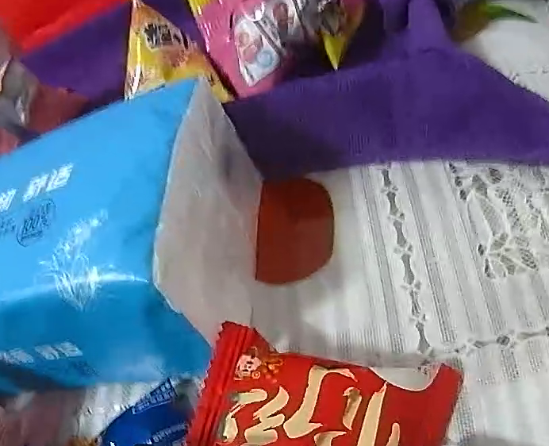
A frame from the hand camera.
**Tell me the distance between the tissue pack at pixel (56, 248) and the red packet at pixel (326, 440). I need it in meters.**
roughly 0.09 metres

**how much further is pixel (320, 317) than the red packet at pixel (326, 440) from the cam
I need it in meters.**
roughly 0.05 metres

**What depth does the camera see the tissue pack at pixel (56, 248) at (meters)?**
roughly 0.13 metres

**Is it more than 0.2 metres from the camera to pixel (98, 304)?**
no

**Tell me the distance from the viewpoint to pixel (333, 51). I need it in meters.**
roughly 0.22 metres

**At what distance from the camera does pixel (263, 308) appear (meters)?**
roughly 0.16 metres

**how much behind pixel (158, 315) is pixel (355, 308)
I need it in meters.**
roughly 0.03 metres

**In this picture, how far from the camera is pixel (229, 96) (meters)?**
roughly 0.22 metres

